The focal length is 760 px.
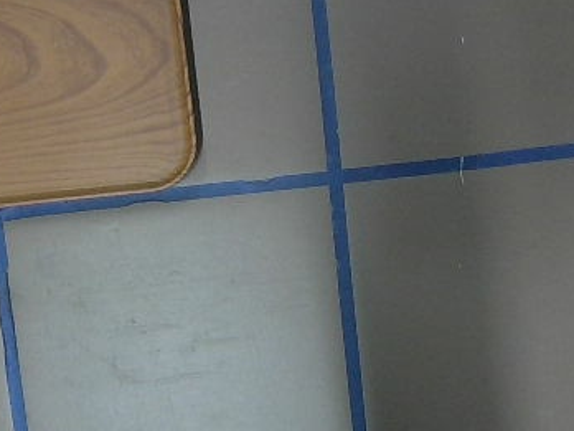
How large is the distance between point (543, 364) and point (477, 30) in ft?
0.772

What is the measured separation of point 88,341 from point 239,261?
12.2 cm

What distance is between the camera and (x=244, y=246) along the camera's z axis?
0.535m

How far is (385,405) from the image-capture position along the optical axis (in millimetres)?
536

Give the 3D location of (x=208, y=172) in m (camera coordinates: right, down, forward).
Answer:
(-0.055, -0.030, 0.534)

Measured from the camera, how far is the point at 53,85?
1.745 feet

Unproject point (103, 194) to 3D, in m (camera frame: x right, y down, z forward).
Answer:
(-0.129, -0.015, 0.533)

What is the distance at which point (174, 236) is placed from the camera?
53.5cm

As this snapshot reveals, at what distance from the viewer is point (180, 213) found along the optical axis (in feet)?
1.754

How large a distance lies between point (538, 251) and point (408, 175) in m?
0.105

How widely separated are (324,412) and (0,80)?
1.064ft

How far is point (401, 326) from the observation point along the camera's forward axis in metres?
0.534

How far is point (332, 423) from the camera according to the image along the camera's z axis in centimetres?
53.6

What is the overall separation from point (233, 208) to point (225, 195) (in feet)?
0.036

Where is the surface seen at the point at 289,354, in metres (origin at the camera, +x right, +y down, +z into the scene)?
(0.002, 0.098, 0.536)

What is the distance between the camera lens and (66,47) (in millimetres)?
532

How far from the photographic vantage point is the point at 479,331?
53.4cm

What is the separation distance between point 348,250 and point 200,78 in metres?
0.157
